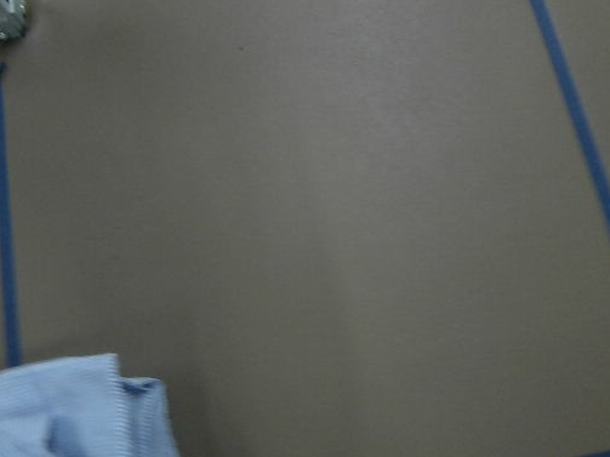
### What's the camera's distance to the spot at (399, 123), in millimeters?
389 mm.

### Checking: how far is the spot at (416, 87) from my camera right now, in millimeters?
395 mm.

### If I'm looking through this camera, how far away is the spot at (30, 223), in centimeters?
38.4 cm.

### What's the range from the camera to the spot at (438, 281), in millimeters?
360 mm.

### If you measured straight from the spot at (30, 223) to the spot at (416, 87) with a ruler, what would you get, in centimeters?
28.5 cm.

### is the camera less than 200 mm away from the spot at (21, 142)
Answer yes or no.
No.

